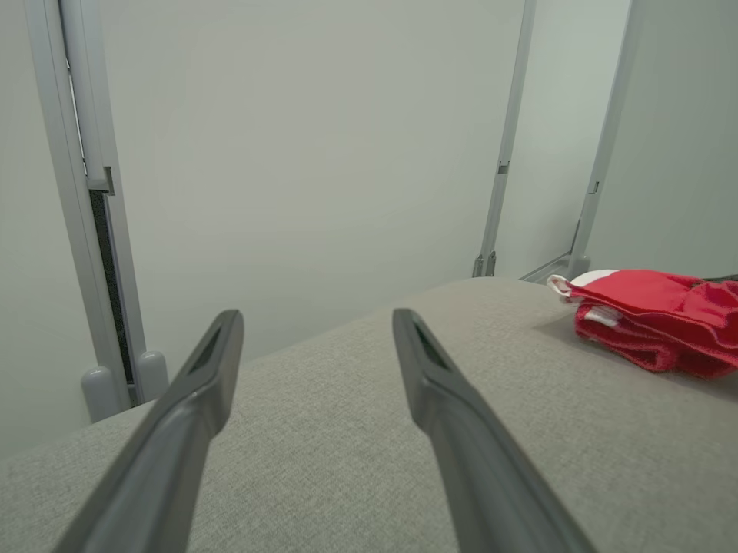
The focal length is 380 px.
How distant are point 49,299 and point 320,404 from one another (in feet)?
1.264

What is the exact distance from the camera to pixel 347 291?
822mm

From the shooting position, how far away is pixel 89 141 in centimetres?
40.9

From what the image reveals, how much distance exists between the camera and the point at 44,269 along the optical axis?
0.403 metres

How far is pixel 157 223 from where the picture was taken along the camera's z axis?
488 mm

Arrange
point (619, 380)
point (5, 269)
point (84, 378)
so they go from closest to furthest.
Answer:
1. point (619, 380)
2. point (5, 269)
3. point (84, 378)

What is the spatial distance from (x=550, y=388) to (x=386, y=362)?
132mm

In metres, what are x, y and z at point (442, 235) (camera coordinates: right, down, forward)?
(0.194, -0.108, 1.047)

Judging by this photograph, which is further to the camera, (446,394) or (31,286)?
(31,286)

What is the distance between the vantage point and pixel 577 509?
198 mm

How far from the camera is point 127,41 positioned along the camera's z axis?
41.0cm

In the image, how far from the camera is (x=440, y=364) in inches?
3.41

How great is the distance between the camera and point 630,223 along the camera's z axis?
1057 mm

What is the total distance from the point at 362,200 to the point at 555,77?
72.5 centimetres

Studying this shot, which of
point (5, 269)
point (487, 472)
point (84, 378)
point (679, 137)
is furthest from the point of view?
point (679, 137)

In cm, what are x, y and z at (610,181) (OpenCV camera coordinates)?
(64.2, -25.3, 108.1)

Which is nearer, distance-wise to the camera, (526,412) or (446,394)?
(446,394)

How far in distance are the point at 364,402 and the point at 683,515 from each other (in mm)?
189

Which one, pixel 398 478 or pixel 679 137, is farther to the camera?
pixel 679 137

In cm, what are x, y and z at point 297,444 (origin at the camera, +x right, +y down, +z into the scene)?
(-4.4, 10.5, 22.7)

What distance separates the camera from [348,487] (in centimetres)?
19.8

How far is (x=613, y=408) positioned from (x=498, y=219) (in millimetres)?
896

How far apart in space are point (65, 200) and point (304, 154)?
35.8cm
